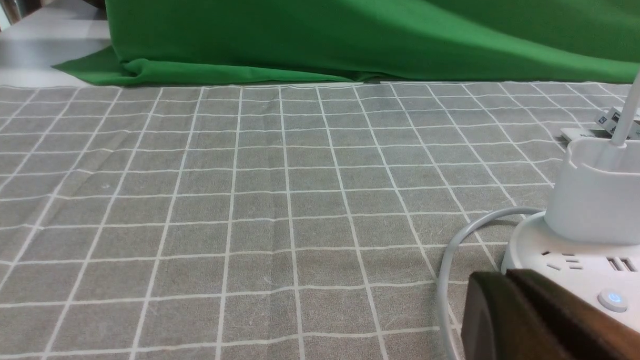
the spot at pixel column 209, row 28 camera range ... 0.572 meters.
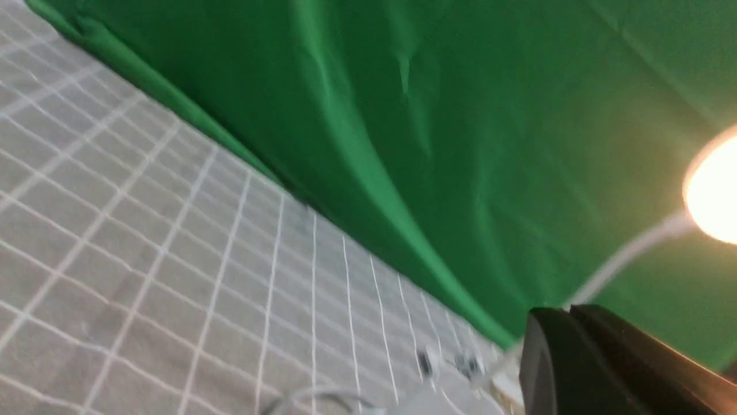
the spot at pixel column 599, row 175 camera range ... 0.635 meters.
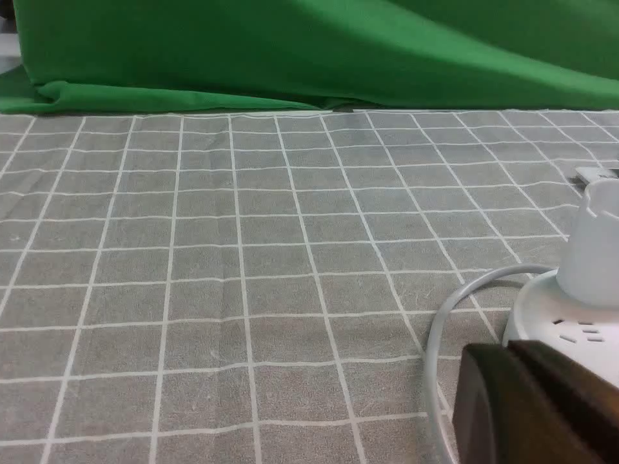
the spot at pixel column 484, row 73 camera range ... 0.620 meters.
